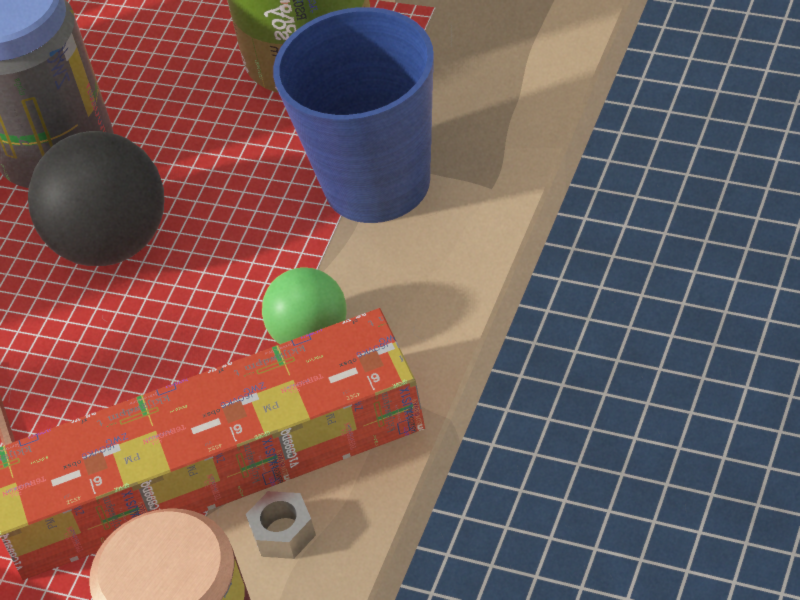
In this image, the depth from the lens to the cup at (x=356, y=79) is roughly 98.9 cm.
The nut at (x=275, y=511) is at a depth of 87.3 cm.
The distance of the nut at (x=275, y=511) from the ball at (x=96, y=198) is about 18.1 cm.
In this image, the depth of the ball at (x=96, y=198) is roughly 94.2 cm.
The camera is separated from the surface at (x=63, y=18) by 97.0 cm.
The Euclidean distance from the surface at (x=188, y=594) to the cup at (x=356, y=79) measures 36.4 cm.
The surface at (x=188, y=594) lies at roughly 69.9 cm from the camera.
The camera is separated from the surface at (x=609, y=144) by 203.2 cm.
